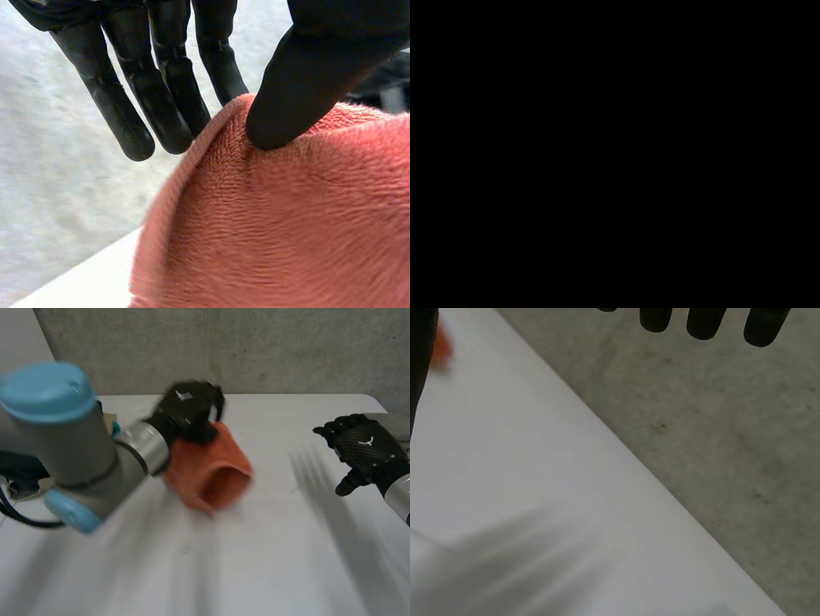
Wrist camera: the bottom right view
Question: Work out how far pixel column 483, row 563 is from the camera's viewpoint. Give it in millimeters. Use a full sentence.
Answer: In camera coordinates, pixel column 483, row 563 has a depth of 263 mm.

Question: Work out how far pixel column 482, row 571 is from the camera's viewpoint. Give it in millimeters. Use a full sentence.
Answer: In camera coordinates, pixel column 482, row 571 has a depth of 257 mm.

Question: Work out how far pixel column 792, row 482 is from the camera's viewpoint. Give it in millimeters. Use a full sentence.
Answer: In camera coordinates, pixel column 792, row 482 has a depth of 628 mm.

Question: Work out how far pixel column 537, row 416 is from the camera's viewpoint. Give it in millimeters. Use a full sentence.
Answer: In camera coordinates, pixel column 537, row 416 has a depth of 521 mm.

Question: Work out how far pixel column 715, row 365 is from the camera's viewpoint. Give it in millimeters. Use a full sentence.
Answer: In camera coordinates, pixel column 715, row 365 has a depth of 652 mm.

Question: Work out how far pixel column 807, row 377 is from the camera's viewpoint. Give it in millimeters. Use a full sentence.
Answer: In camera coordinates, pixel column 807, row 377 has a depth of 604 mm.

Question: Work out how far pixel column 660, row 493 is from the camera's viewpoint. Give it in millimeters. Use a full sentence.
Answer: The distance from the camera to pixel column 660, row 493 comes out to 658 mm.

